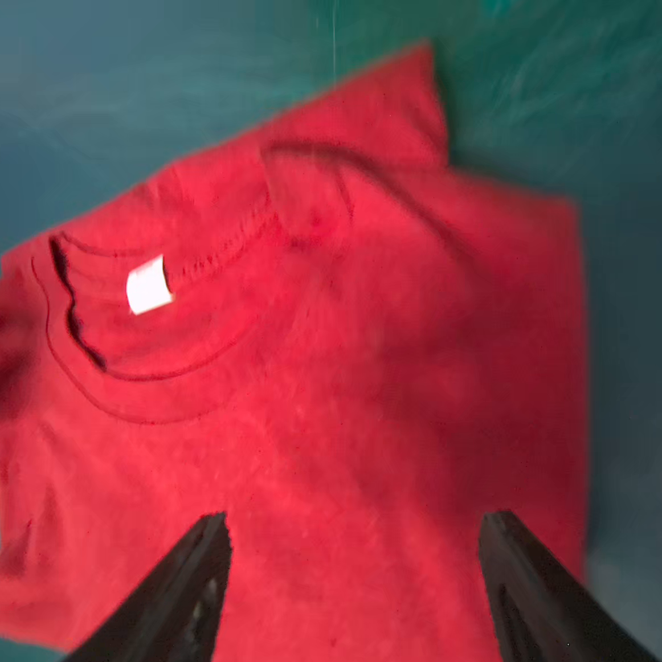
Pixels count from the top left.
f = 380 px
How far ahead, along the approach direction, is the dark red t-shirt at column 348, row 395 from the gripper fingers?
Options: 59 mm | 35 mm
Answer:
59 mm
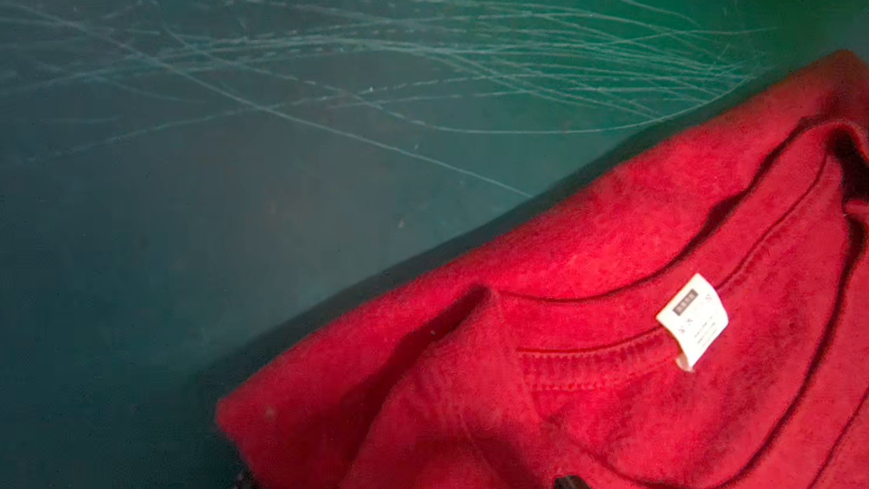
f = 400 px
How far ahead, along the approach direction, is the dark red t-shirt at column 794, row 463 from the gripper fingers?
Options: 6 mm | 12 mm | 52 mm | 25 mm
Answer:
25 mm
